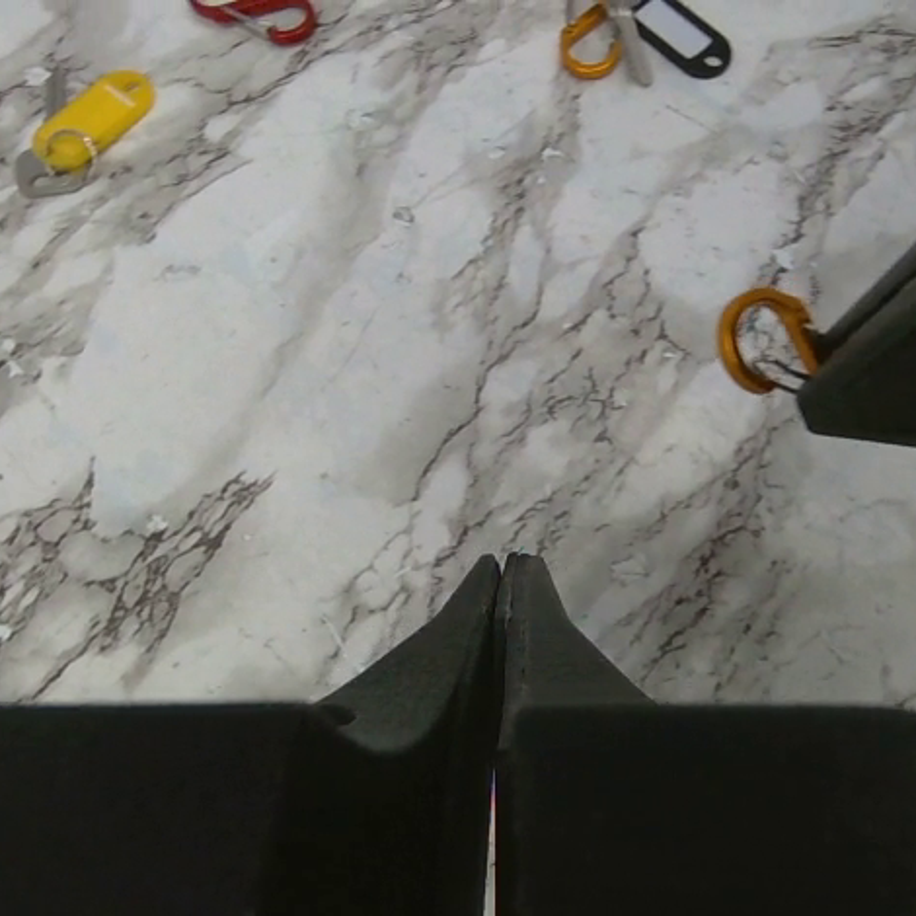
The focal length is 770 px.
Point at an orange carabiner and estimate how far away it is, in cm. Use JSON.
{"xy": [790, 310], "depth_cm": 16.0}
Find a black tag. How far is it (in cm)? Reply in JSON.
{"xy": [702, 57], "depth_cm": 28.5}
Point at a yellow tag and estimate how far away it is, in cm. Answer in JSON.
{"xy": [96, 117], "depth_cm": 27.2}
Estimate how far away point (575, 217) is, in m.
0.268
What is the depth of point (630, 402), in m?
0.249
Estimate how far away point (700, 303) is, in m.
0.259
